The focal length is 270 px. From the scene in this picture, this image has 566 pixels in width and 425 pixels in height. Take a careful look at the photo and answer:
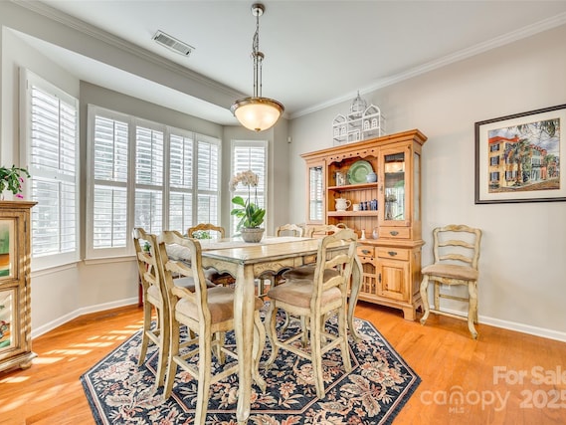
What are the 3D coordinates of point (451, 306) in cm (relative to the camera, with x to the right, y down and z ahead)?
(193, 108, 314)

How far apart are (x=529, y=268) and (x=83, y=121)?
16.4 ft

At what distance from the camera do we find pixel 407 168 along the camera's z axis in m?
3.11

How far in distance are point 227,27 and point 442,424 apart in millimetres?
3465

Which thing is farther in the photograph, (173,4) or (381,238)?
(381,238)

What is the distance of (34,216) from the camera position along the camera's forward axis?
2.50m

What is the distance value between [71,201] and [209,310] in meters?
2.45

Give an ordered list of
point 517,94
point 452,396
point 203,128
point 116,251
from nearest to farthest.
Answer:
1. point 452,396
2. point 517,94
3. point 116,251
4. point 203,128

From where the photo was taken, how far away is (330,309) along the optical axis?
1.88m

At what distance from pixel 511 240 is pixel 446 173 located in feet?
3.07

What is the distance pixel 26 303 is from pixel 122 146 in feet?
6.70

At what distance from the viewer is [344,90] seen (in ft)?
12.8

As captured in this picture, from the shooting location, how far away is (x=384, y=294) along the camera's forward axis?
3214 millimetres

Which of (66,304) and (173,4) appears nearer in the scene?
(173,4)

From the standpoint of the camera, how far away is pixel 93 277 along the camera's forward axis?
3.15 meters

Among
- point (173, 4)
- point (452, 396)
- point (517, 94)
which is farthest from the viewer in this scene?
point (517, 94)

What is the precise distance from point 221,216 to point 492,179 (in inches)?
143

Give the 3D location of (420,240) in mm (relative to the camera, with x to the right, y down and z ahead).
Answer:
(1612, 327, 3205)

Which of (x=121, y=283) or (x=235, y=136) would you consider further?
(x=235, y=136)

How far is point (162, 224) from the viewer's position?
3731 millimetres

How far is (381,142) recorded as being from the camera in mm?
3294

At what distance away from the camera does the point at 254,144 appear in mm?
4490

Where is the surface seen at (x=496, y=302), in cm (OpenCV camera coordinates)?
(223, 93, 285)
